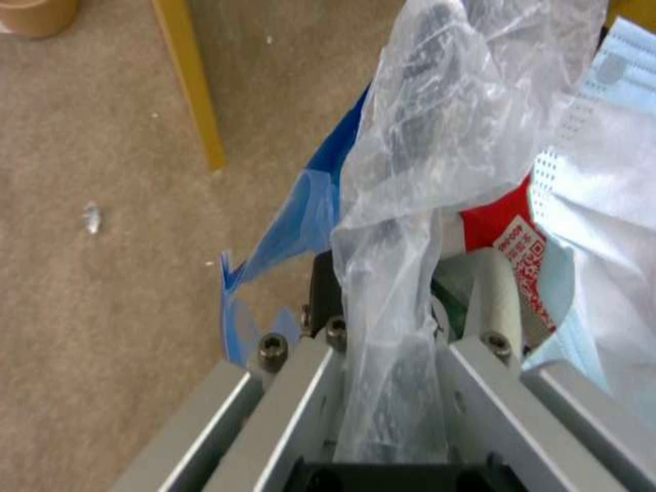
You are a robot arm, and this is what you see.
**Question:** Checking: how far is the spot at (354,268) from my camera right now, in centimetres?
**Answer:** 10.2 cm.

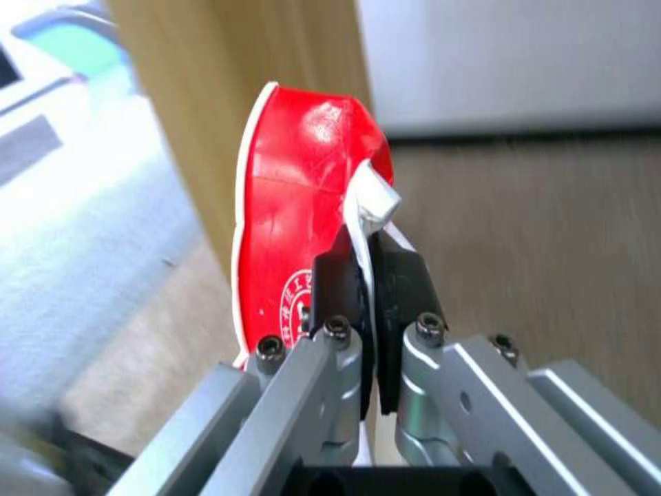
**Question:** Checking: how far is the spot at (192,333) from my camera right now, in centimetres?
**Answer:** 73.3 cm.

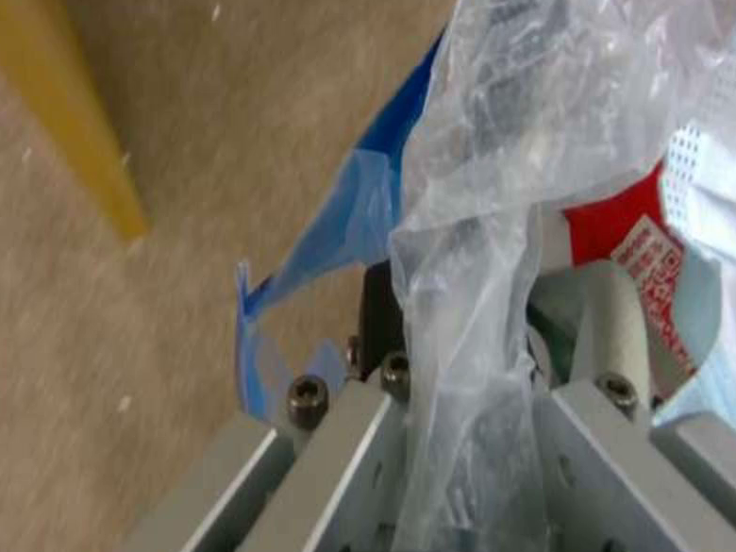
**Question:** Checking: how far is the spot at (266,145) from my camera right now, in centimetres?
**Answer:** 49.9 cm.

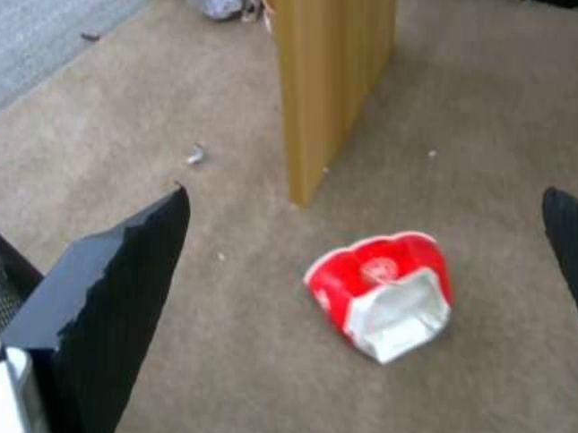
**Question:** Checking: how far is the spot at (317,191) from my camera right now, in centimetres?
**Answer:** 61.4 cm.

